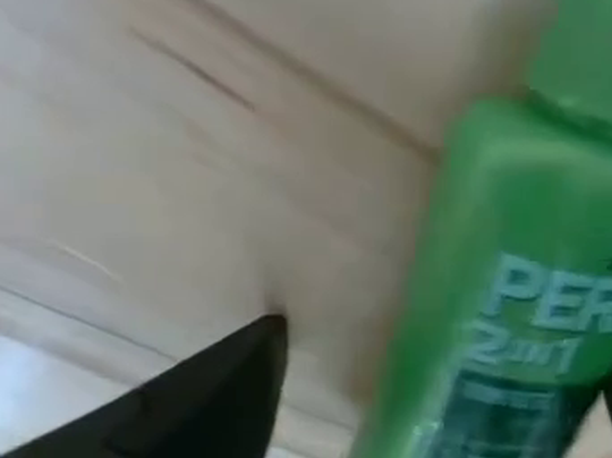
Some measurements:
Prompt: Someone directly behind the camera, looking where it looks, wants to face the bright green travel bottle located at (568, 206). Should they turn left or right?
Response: right

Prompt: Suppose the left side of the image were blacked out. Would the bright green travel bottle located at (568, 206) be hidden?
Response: no

